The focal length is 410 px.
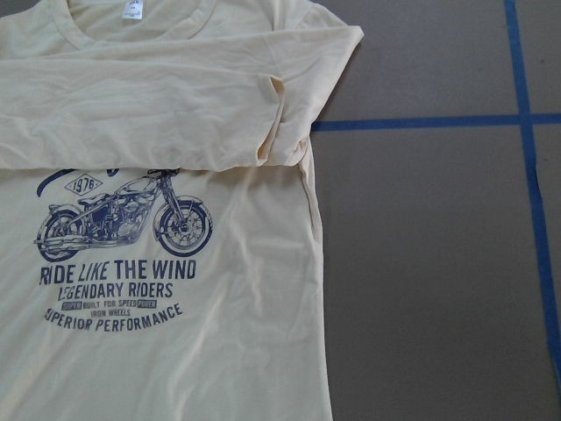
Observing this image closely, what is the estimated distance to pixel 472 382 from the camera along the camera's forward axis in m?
0.307

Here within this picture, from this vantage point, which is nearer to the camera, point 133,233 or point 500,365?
point 500,365

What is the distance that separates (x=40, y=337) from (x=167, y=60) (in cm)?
28.7

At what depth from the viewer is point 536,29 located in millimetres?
372

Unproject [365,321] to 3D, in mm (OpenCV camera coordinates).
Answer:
(68, 91, 328)

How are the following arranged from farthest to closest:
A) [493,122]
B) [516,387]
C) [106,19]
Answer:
1. [106,19]
2. [493,122]
3. [516,387]

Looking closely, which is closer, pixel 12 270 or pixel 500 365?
pixel 500 365

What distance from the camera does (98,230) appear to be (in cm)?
37.3

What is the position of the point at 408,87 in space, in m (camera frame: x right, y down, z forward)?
(0.117, -0.112, 0.374)

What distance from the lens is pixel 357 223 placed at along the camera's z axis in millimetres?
349

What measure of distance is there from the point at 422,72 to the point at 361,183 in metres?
0.122

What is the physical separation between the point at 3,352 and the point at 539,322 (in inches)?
17.55

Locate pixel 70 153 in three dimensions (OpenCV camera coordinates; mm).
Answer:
(-203, -54, 391)

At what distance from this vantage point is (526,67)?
1.193 ft

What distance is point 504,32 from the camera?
1.230ft

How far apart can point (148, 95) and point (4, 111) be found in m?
0.159

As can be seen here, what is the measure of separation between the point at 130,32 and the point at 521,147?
1.310 feet

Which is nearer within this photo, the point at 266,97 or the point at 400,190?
the point at 400,190

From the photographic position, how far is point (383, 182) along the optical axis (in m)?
0.355

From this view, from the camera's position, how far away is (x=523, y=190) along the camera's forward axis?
33.7 cm

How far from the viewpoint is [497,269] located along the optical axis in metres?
0.325

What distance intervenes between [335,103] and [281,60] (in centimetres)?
6.9

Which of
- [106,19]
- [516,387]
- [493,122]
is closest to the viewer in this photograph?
[516,387]
